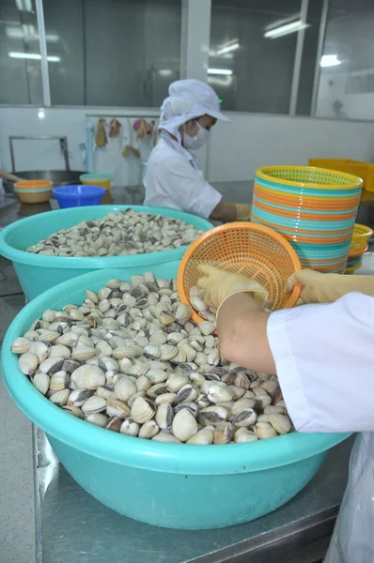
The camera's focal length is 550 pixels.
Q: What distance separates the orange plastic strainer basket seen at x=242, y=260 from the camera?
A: 1.234m
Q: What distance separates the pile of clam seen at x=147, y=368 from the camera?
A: 1.022m
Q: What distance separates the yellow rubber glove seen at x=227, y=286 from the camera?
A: 1.083m
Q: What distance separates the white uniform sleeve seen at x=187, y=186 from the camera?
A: 2.004m
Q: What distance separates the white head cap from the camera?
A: 1.986m
